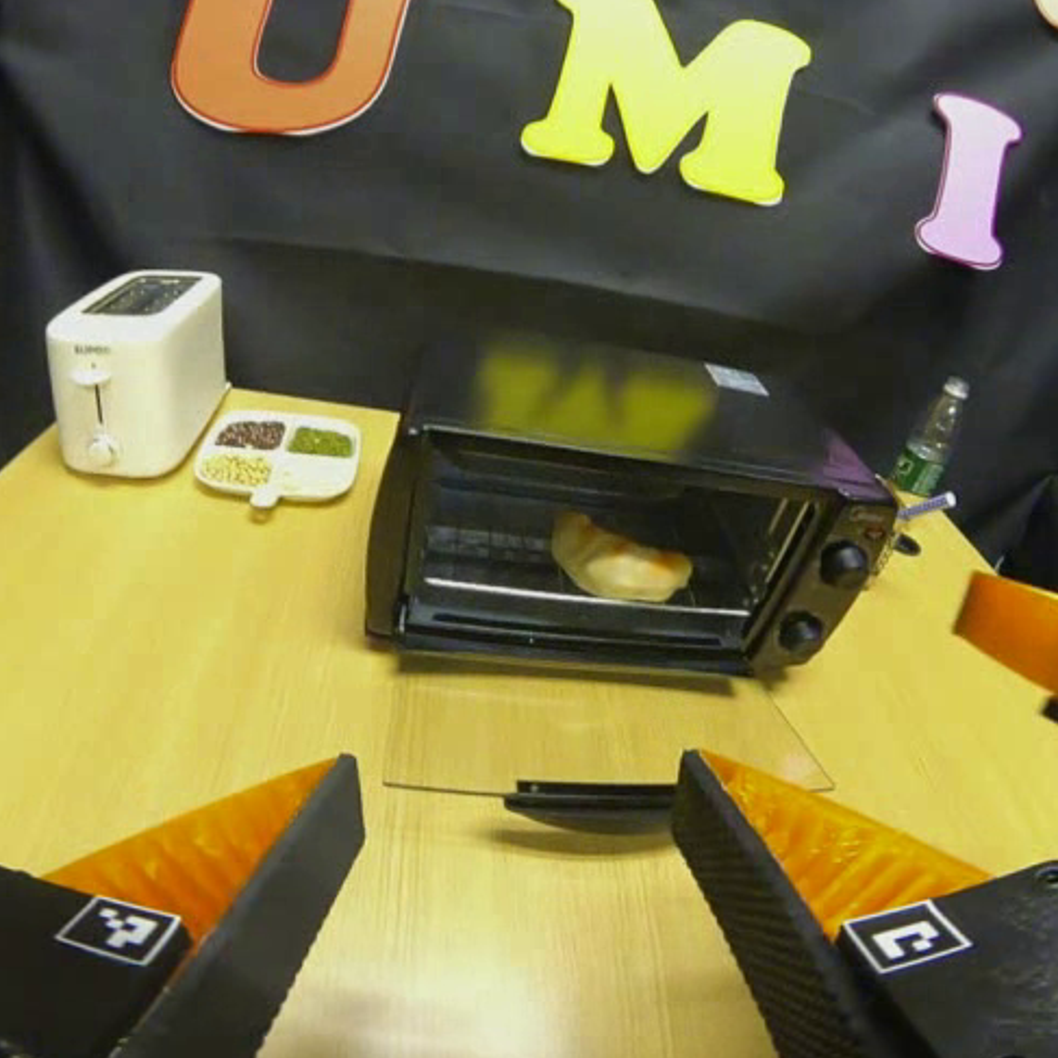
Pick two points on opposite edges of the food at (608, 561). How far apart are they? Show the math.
Actual span ≈ 9.1 cm
Opposite edges: (552, 539), (679, 590)
Span in the image = sqrt((679 - 552)^2 + (590 - 539)^2) = 137 px
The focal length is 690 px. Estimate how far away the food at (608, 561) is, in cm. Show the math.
Depth = focal length * actual span / span in the image = 690 * 9.1 / 137 = 45.8 cm
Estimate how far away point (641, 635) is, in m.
0.46
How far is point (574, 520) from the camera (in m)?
0.47
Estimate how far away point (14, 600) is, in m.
0.38
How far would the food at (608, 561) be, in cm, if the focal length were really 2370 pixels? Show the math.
Depth = focal length * actual span / span in the image = 2370 * 9.1 / 137 = 157.4 cm
